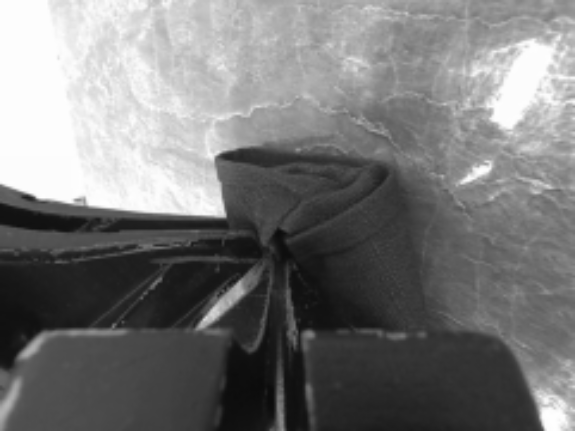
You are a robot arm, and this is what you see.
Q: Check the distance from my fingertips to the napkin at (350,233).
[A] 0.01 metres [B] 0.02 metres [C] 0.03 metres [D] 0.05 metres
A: D
